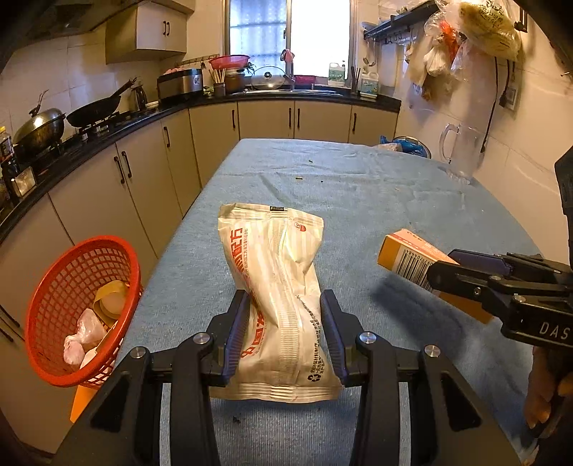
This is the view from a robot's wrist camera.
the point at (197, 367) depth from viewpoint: 2.4 inches.
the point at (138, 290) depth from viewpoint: 6.8 inches.
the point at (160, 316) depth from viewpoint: 6.2 inches.
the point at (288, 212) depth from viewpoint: 6.0 inches.
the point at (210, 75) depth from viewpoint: 52.3 inches.
